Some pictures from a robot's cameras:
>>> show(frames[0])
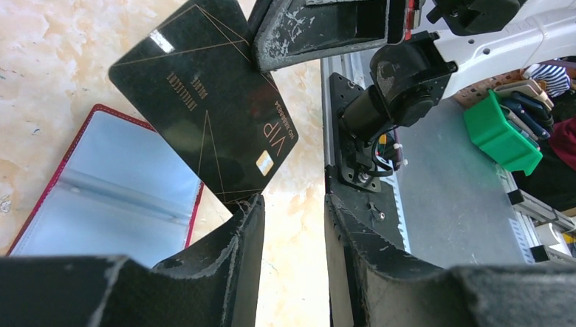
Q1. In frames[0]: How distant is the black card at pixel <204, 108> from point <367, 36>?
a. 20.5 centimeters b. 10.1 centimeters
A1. b

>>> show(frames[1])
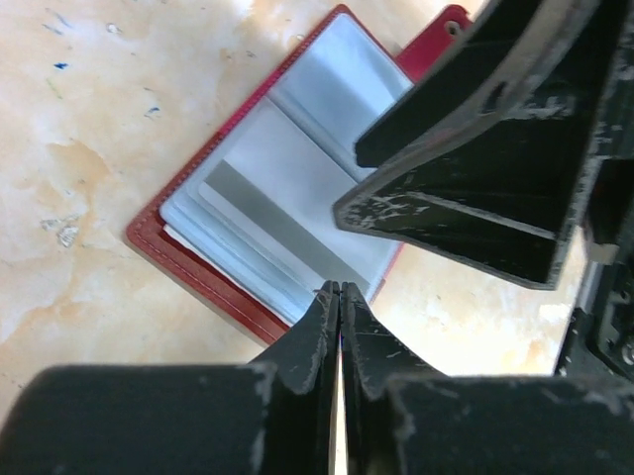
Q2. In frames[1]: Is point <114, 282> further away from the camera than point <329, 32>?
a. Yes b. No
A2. b

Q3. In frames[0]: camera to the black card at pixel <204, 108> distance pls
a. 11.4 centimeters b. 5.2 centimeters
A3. a

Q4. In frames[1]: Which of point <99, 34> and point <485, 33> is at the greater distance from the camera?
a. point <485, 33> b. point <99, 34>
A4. b

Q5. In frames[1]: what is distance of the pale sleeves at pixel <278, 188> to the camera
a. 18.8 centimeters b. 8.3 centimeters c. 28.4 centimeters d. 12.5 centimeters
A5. a

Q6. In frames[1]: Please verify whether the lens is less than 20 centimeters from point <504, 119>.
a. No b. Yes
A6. b

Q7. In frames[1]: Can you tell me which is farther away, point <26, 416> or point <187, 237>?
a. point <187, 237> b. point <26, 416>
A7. a

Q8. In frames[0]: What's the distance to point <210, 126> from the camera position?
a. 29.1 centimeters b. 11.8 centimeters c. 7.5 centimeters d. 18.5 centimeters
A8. b

